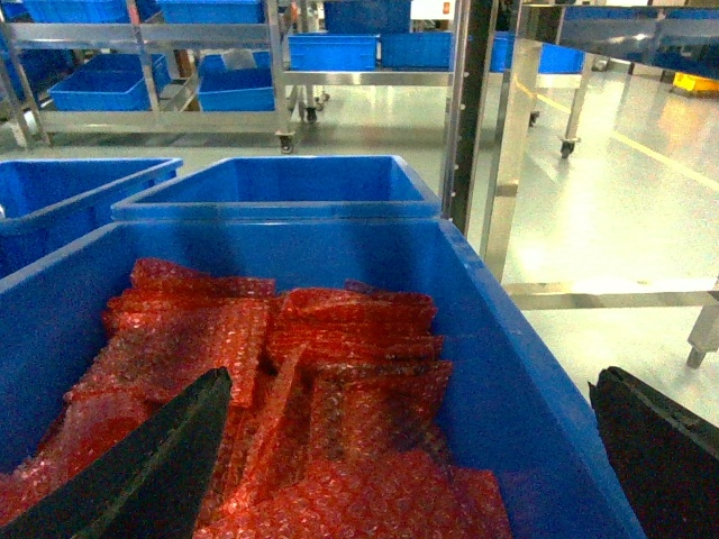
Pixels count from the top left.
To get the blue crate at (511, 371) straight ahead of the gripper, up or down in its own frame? Down
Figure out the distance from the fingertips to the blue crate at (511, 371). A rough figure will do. Around 149 mm
